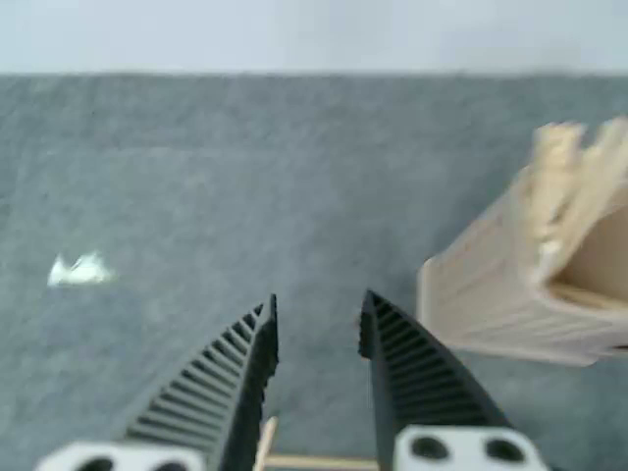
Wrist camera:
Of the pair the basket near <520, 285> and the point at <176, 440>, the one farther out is the basket near <520, 285>.
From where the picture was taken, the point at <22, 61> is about 37.8 cm away.
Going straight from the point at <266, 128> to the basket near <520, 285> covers 26.8 cm.
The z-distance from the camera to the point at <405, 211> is 38.2 cm.
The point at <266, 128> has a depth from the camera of 40.2 cm.
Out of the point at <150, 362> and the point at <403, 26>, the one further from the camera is the point at <403, 26>.
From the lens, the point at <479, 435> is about 7.4 cm away.
